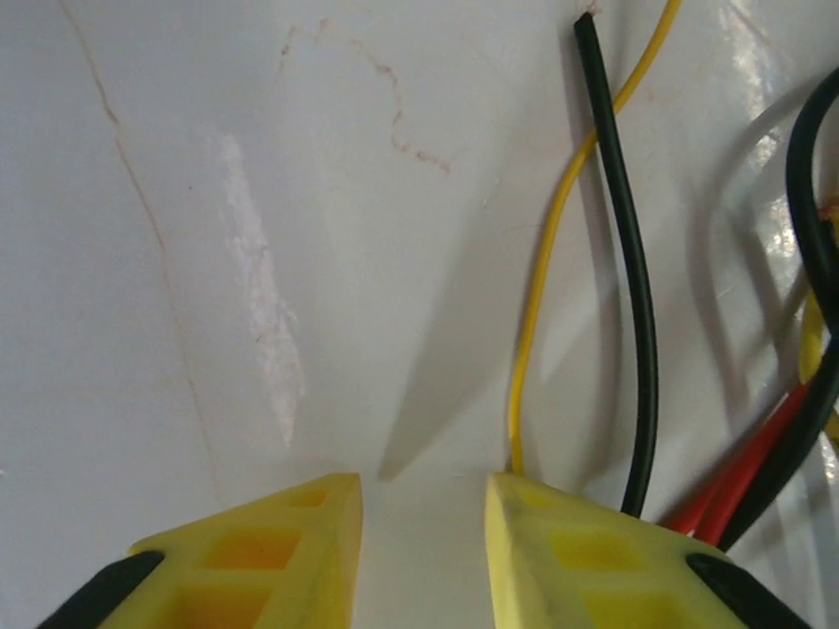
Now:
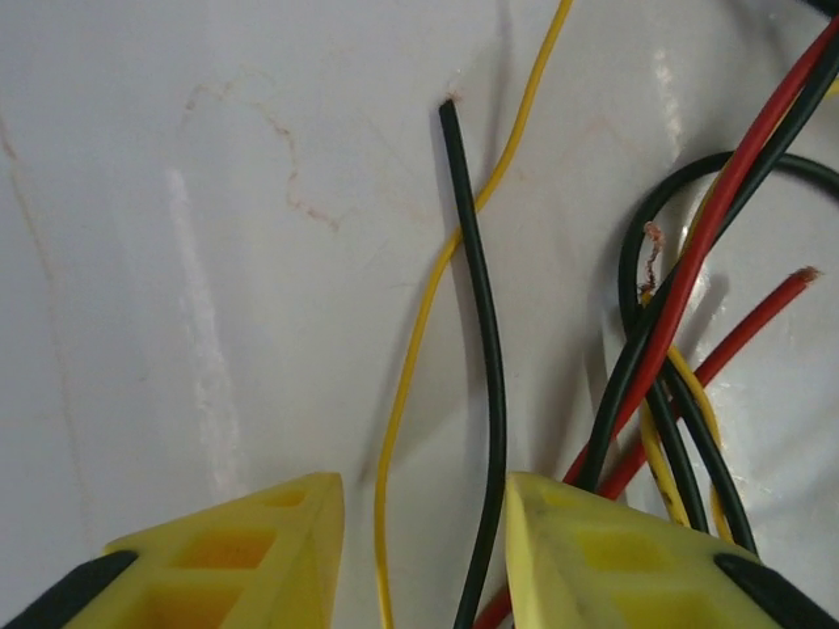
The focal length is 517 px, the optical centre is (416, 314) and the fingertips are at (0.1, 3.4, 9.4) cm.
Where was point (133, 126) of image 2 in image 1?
[227, 78]
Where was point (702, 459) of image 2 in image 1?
out of view
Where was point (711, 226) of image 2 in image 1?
out of view
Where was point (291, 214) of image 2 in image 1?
[398, 158]
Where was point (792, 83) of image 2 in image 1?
out of view
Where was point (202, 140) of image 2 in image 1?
[299, 87]
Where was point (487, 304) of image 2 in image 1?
[635, 249]
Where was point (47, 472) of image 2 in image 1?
[175, 437]
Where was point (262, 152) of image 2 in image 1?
[363, 94]
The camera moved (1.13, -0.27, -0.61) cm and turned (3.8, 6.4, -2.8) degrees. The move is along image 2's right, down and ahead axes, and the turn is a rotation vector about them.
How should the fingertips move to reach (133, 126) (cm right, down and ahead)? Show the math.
Match in image 1: (227, 78)
Lens distortion: small
With the camera's turn undone = (227, 78) rotated by (-3.8, -6.4, 2.8) degrees = (177, 98)
Shift in x = 177 - 133 = 44 px
Pixels from centre = 177 - 416 = -239 px
Depth = (focal length * move right - pixels from centre * move ahead) / shift = (517 * 1.13 - (-239) * (-0.61)) / 44 = (584.21 - 145.79) / 44 = 438.42 / 44 = 10.0 cm
Right of the camera = (x - centre x) * depth / focal length = (133 - 416) * 10.0 / 517 = -5.5 cm
Down from the camera = (y - centre y) * depth / focal length = (126 - 314) * 10.0 / 517 = -3.6 cm
Offset = (right, down, depth) - fingertips = (-5.5, -3.6, 10.0) - (0.1, 3.4, 9.4) = (-5.6, -7.0, 0.6) cm
Between the fingers? no
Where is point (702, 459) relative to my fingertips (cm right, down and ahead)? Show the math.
Match in image 1: out of view, so can't triangulate
Depth by eye: about 9.1 cm
Right of the camera = (x - centre x) * depth / focal length = (702 - 416) * 9.1 / 517 = 5.0 cm
Down from the camera = (y - centre y) * depth / focal length = (459 - 314) * 9.1 / 517 = 2.6 cm
Offset = (right, down, depth) - fingertips = (5.0, 2.6, 9.1) - (0.1, 3.4, 9.4) = (4.9, -0.8, -0.3) cm
Between the fingers? maybe
